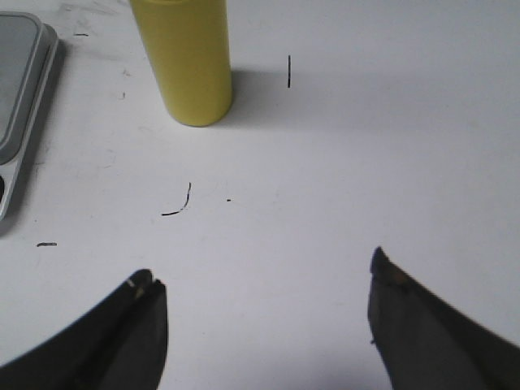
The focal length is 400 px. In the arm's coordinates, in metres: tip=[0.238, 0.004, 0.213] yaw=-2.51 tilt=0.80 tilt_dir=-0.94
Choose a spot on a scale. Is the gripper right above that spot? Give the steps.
Scale: pixel (28, 41)
Spot straight below the gripper: (267, 343)
Error right in the picture: about -0.202 m
Error up in the picture: about 0.246 m
Picture right, in the arm's axes = (cos(yaw), sin(yaw)) = (cos(-2.51), sin(-2.51)) = (-0.807, -0.590)
Picture up, in the arm's axes = (-sin(yaw), cos(yaw)) = (0.590, -0.807)
Move = error right * picture right + error up * picture up = -0.202 * (-0.807, -0.590) + 0.246 * (0.590, -0.807) = (0.308, -0.079) m
Goal = tip + move = (0.238, 0.004) + (0.308, -0.079) = (0.546, -0.075) m
Distance to move = sqrt(0.308^2 + (-0.079)^2) = 0.318 m
Lined up (within 0.02 m)? 0.318 >= 0.02, so no
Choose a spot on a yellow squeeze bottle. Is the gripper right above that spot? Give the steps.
Yellow squeeze bottle: pixel (183, 32)
Spot straight below the gripper: (267, 343)
Error right in the picture: about -0.050 m
Error up in the picture: about 0.180 m
Picture right, in the arm's axes = (cos(yaw), sin(yaw)) = (cos(-2.51), sin(-2.51)) = (-0.807, -0.590)
Picture up, in the arm's axes = (-sin(yaw), cos(yaw)) = (0.590, -0.807)
Move = error right * picture right + error up * picture up = -0.050 * (-0.807, -0.590) + 0.180 * (0.590, -0.807) = (0.147, -0.116) m
Goal = tip + move = (0.238, 0.004) + (0.147, -0.116) = (0.385, -0.112) m
Distance to move = sqrt(0.147^2 + (-0.116)^2) = 0.187 m
Lined up (within 0.02 m)? 0.187 >= 0.02, so no
